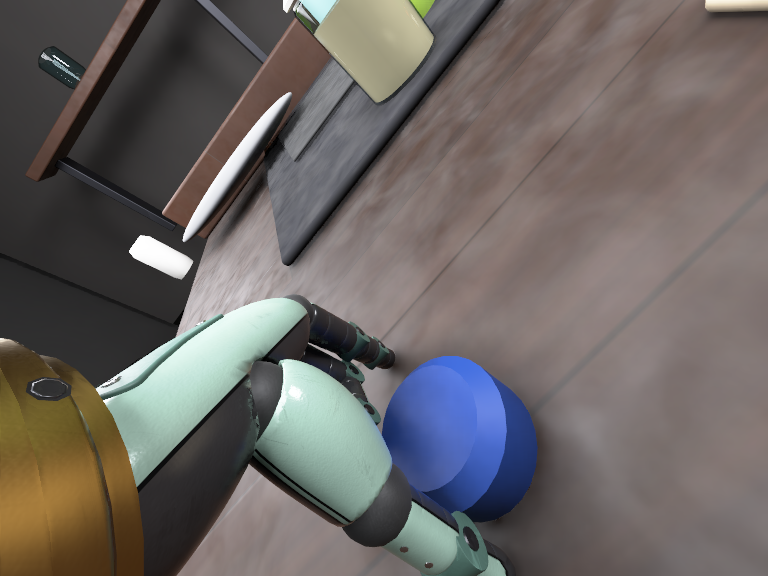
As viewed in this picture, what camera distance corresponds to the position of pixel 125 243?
6.871 ft

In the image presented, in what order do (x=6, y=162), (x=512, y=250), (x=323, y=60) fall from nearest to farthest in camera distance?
(x=512, y=250)
(x=323, y=60)
(x=6, y=162)

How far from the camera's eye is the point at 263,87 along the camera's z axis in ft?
3.328

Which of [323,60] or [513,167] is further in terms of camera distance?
[323,60]

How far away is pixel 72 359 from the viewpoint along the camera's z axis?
1765mm

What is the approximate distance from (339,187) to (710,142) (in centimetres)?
28.7

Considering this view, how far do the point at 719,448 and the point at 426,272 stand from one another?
13.9cm

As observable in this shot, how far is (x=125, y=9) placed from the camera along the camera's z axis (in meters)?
1.381

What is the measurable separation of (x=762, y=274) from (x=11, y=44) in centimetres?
260.6

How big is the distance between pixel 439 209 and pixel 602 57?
116 mm

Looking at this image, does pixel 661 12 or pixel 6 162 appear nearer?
pixel 661 12

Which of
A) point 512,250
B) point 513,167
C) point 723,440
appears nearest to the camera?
point 723,440

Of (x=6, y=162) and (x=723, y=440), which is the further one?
(x=6, y=162)

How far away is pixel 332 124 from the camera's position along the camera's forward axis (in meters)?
0.531

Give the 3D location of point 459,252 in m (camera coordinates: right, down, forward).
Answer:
(0.042, -0.020, 0.187)

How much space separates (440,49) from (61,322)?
245.6 cm

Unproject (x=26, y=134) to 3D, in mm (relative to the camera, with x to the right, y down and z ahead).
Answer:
(-1820, -781, 1727)

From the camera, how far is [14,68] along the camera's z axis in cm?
160.9

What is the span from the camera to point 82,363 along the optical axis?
178.5cm

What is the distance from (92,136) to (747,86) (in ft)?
8.203

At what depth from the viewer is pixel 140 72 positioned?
5.764ft

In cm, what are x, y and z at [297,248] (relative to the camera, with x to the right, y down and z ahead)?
(-9.3, -4.2, 36.5)

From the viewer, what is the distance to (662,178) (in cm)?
12.6
